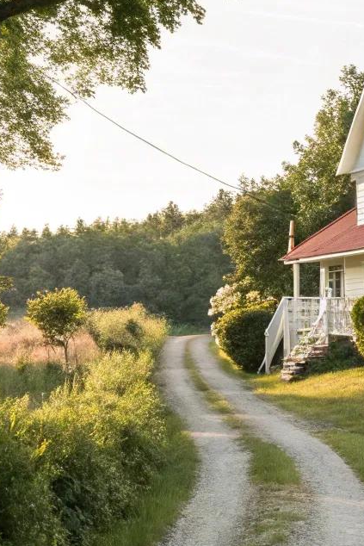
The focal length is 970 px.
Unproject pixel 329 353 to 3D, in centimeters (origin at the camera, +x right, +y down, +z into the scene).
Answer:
(441, 242, 2896)

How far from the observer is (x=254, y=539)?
11.1 m

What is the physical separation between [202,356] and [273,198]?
382 inches

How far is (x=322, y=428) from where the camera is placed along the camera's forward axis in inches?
791

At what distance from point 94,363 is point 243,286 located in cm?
2228

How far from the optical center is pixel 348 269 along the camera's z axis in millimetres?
33775

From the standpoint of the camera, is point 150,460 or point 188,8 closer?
point 188,8

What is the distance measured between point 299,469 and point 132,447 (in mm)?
2981

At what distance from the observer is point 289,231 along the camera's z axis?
40.6m

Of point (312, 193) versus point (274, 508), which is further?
point (312, 193)

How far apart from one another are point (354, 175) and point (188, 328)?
46.5 metres

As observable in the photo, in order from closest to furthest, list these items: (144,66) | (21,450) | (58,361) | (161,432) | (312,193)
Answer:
(21,450) → (144,66) → (161,432) → (58,361) → (312,193)

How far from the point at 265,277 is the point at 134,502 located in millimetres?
32566

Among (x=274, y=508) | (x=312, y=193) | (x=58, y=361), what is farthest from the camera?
(x=312, y=193)

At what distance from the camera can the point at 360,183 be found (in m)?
32.1

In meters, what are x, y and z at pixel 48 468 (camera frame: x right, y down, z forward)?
(-1.32, 1.94, 9.67)

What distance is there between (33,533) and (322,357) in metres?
21.4

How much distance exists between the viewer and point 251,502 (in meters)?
13.2

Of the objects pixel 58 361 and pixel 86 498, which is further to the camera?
pixel 58 361

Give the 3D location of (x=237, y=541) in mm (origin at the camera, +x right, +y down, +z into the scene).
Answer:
(632, 3074, 11064)

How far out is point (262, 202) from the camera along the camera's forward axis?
146 feet

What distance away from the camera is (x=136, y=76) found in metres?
10.6

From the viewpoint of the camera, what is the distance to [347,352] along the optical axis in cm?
2858
